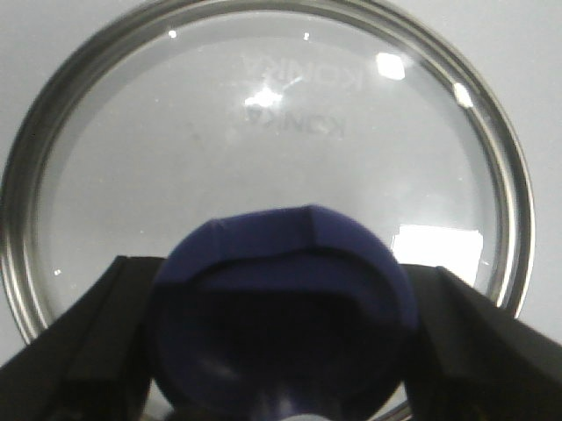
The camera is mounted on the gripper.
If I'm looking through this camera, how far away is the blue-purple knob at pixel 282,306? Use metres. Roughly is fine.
around 0.08 m

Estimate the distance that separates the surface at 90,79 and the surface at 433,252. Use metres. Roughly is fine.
around 0.13 m

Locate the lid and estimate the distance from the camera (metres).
263,157, 0.15 m

